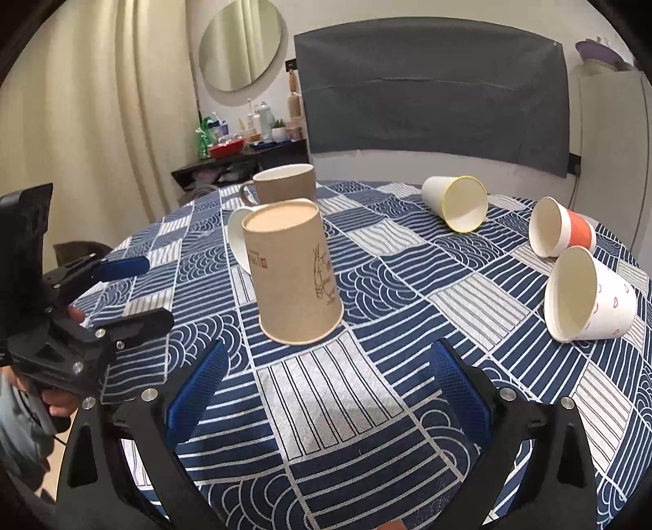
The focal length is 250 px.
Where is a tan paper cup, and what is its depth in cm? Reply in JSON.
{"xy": [293, 277], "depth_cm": 15.2}
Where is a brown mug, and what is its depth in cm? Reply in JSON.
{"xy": [295, 181], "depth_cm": 34.9}
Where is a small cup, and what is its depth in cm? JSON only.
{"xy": [458, 199], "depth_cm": 27.3}
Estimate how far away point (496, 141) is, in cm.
69.2
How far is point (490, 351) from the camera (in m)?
0.144
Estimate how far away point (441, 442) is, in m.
0.102
